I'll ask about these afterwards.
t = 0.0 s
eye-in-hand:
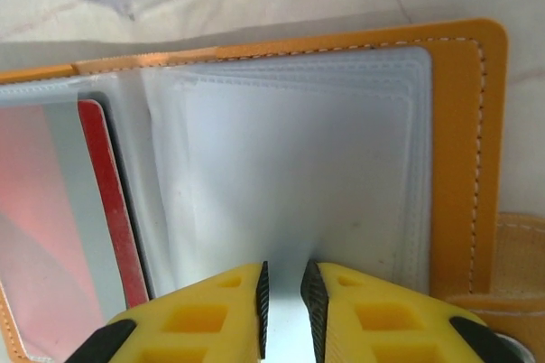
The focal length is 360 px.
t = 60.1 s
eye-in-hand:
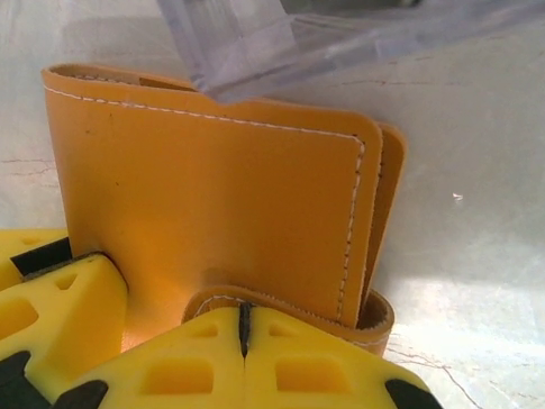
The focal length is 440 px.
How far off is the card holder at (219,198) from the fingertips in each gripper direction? Left 0.5 centimeters, up 2.7 centimeters and forward 0.9 centimeters
